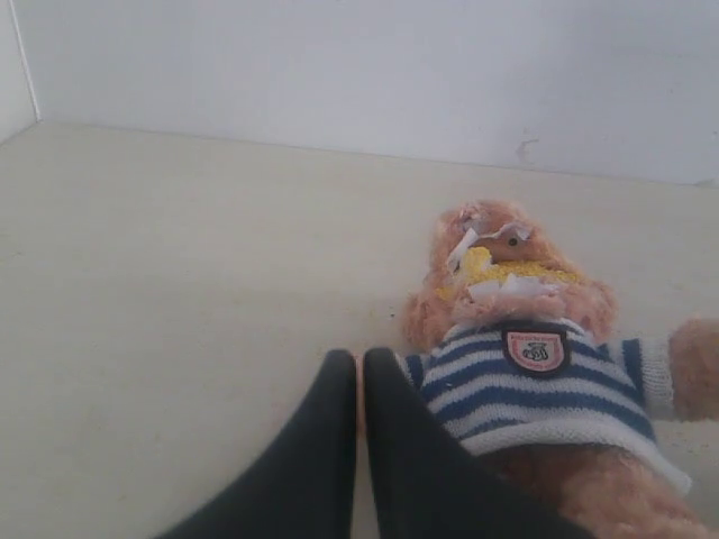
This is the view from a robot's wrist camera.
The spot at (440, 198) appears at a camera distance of 56 centimeters.
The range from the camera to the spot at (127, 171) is 57 centimeters.
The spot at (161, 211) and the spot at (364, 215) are 19 centimeters apart.
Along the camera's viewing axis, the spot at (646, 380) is 26 centimeters out.
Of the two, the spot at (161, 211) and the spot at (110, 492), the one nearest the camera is the spot at (110, 492).
